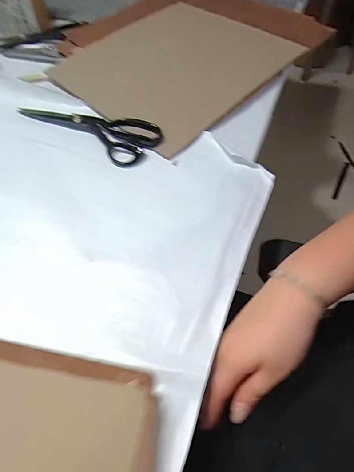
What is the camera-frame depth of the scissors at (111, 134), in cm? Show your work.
Edges: (20, 114), (160, 129)
Actual span parallel to the image plane: about 22.3 cm
Span in the image = sqrt((160 - 20)^2 + (129 - 114)^2) = 141 px
Focal length: about 330 px
Depth = focal length * actual span / span in the image = 330 * 22.3 / 141 = 52.2 cm
